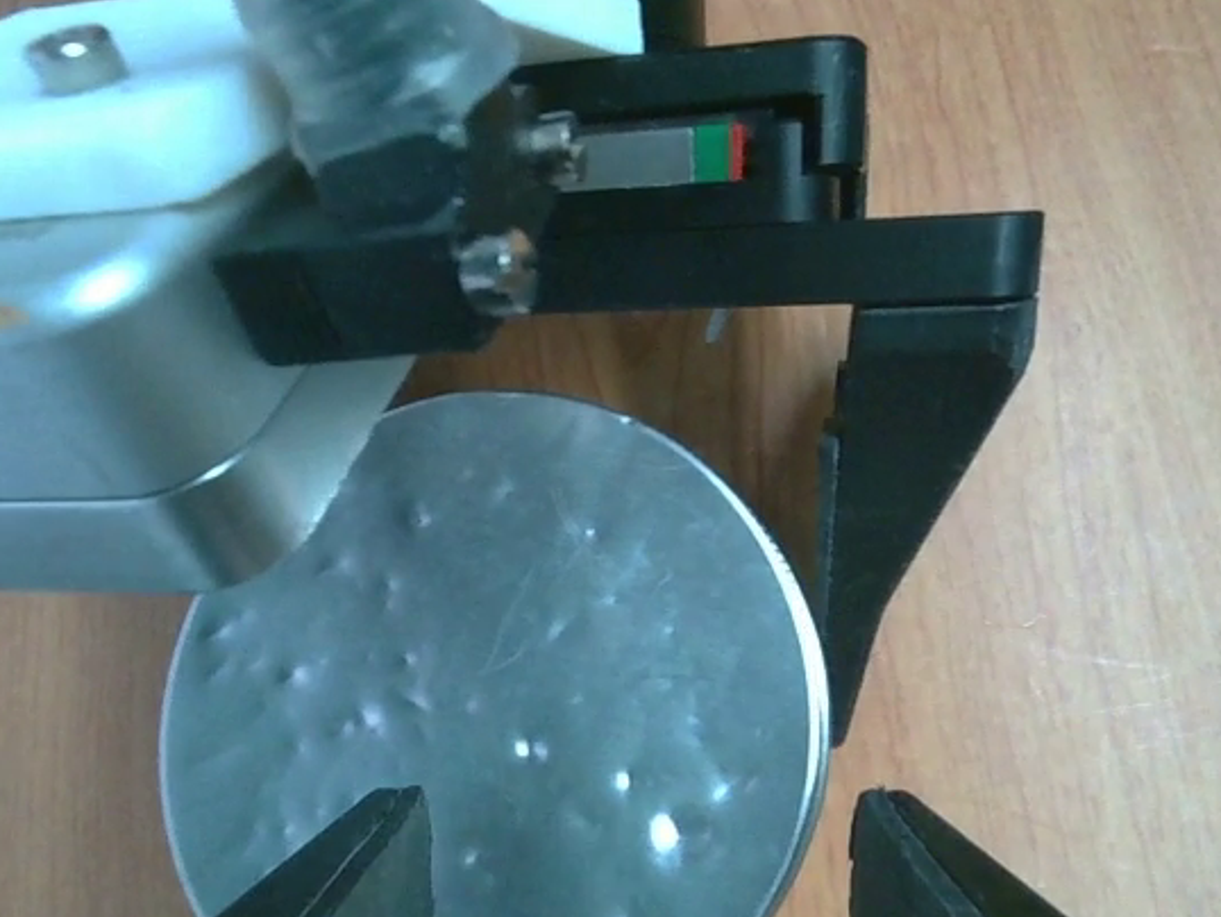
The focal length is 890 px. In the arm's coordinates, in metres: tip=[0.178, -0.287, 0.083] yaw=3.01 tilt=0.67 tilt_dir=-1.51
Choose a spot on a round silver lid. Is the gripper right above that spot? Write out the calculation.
Round silver lid: pixel (534, 620)
Spot straight below the gripper: (657, 837)
Offset right in the image ≈ -0.016 m
Offset up in the image ≈ 0.026 m
Image right, in the arm's axes = (cos(yaw), sin(yaw)) = (cos(3.01), sin(3.01)) = (-0.991, 0.131)
Image up, in the arm's axes = (-sin(yaw), cos(yaw)) = (-0.131, -0.991)
Move = offset right × image right + offset up × image up = -0.016 × (-0.991, 0.131) + 0.026 × (-0.131, -0.991) = (0.012, -0.028) m
Target = tip + move = (0.178, -0.287) + (0.012, -0.028) = (0.190, -0.315) m
Distance to move = √(0.012² + (-0.028)²) = 0.030 m
Lined up (within 0.02 m)? 0.030 ≥ 0.02, so no
